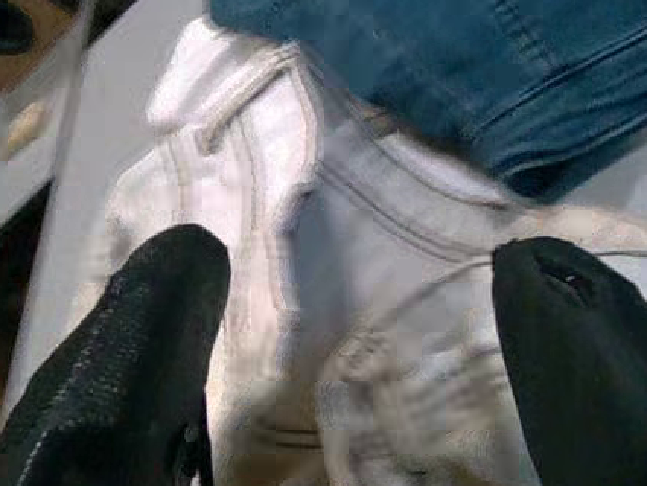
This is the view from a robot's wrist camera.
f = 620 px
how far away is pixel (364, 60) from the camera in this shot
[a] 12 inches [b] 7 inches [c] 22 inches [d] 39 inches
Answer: a
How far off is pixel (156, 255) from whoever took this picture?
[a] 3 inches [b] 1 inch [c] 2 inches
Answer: a
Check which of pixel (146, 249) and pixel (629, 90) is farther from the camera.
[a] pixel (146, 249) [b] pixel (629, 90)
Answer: b
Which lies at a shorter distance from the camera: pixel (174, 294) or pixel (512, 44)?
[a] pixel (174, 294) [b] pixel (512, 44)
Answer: a
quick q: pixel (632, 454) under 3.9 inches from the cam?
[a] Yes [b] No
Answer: a
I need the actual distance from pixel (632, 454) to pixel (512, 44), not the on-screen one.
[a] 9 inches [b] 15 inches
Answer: a
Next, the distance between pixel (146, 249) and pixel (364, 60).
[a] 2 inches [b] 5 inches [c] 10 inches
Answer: c
